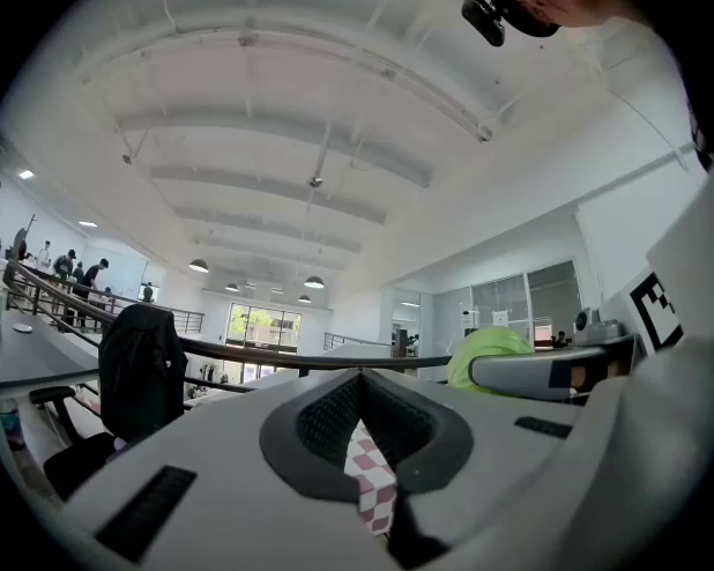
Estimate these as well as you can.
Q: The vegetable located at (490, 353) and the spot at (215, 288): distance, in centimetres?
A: 728.4 centimetres
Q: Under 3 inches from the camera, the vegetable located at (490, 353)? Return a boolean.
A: false
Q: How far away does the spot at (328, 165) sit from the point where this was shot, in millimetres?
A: 2579 millimetres
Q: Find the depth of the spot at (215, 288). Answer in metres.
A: 5.254 metres
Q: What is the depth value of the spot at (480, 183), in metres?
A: 1.648 metres
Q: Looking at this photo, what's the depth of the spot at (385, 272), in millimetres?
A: 3524 millimetres
